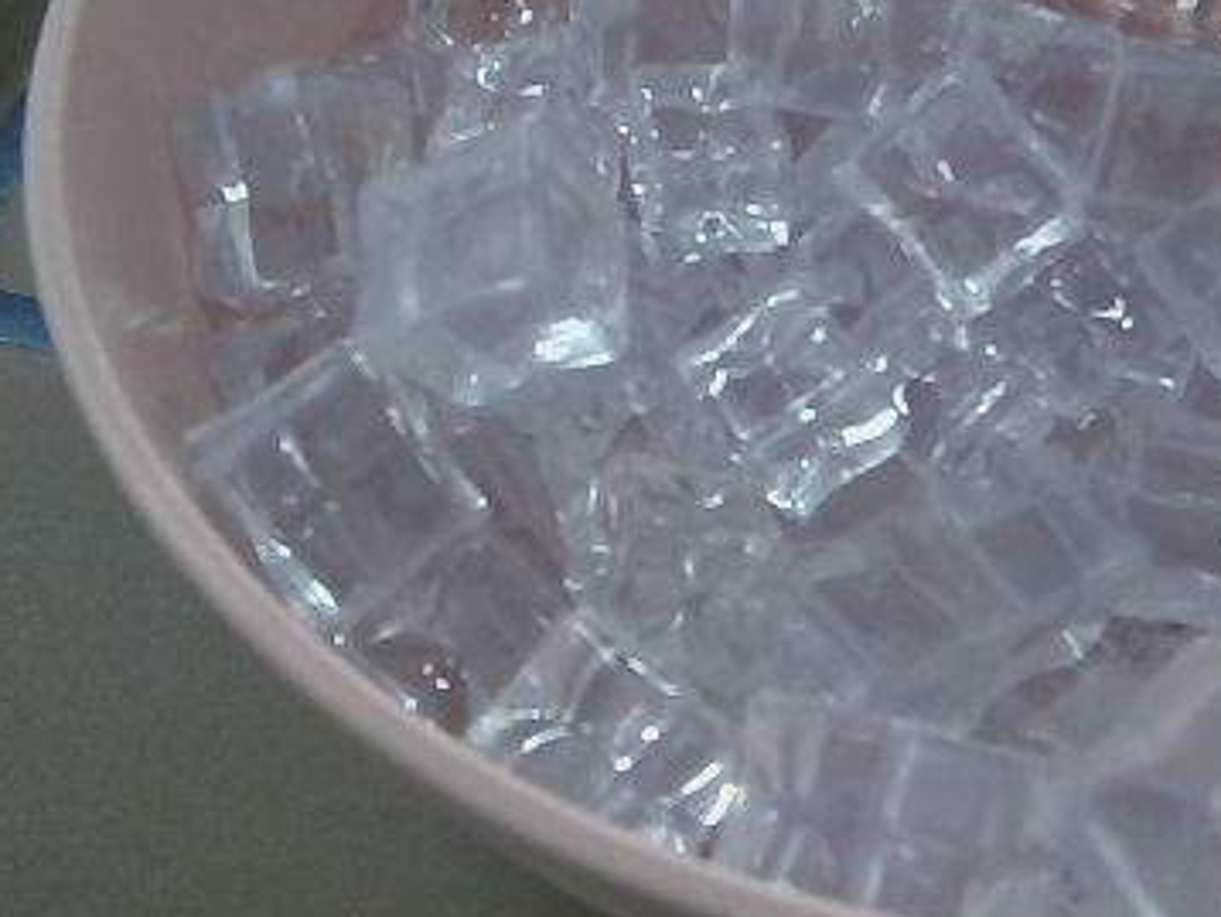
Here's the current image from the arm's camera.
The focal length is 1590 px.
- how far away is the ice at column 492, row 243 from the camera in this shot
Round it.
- ~17 centimetres.
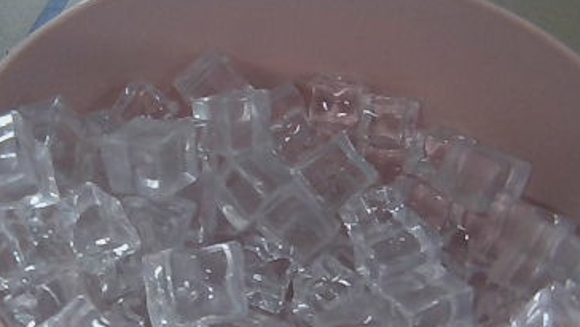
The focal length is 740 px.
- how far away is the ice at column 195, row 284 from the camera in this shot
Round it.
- ~21 centimetres.
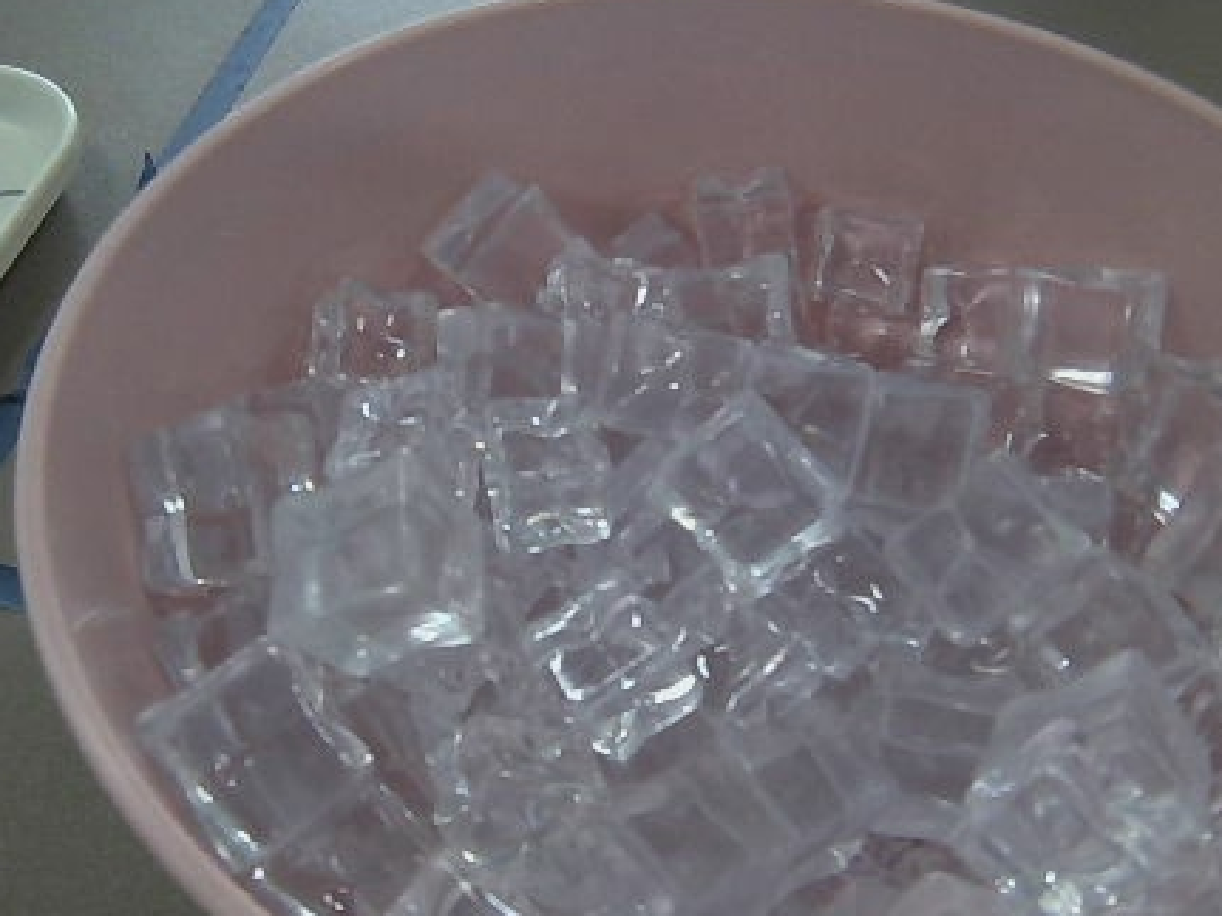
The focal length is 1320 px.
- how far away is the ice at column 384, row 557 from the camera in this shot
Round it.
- ~18 centimetres.
